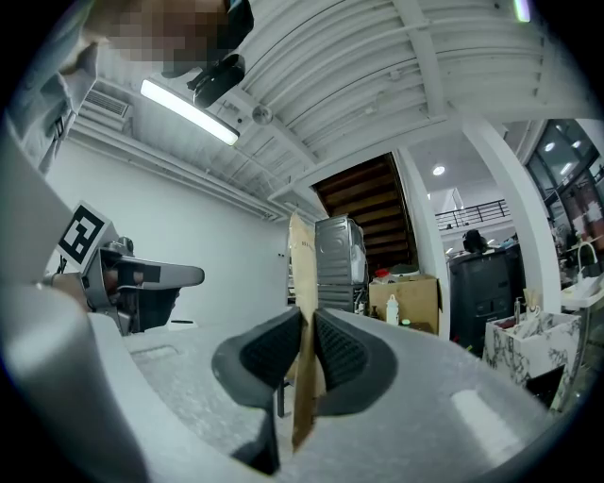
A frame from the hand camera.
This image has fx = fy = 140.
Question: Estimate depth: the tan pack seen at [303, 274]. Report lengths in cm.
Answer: ~10.9 centimeters

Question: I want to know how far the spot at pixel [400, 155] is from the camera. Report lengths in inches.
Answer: ~57.9 inches

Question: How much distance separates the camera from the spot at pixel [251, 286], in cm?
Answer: ~262.2 centimeters

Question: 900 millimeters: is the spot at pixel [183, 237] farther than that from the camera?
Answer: yep

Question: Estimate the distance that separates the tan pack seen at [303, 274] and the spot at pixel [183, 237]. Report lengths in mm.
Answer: ~2589 millimeters

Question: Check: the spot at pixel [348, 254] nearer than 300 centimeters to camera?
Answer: yep

